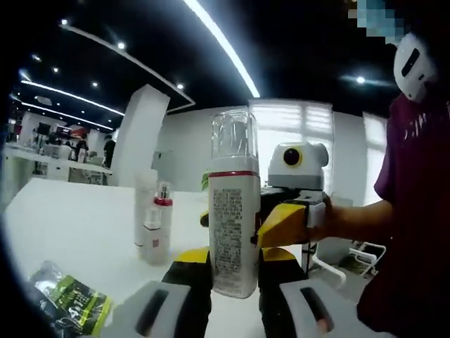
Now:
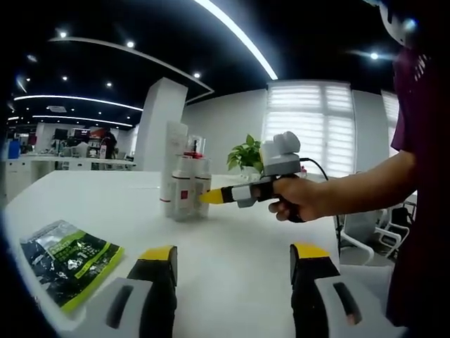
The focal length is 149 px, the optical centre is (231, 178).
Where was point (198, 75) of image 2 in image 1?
[182, 86]
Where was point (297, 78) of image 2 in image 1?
[279, 97]
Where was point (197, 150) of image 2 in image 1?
[167, 196]
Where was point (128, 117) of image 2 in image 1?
[109, 120]
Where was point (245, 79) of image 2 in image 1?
[227, 95]
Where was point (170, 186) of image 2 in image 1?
[142, 233]
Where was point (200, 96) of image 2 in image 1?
[180, 107]
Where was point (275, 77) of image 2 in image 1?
[257, 95]
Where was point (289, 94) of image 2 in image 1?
[269, 112]
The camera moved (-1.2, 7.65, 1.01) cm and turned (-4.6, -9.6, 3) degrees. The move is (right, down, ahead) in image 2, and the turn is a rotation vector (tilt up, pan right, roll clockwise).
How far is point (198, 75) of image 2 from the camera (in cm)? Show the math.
In image 1: (182, 86)
Lens distortion: too large to triangulate
Depth ≈ 255.7 cm
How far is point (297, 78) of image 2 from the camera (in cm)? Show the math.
In image 1: (279, 97)
Lens distortion: too large to triangulate
Depth ≈ 219.9 cm
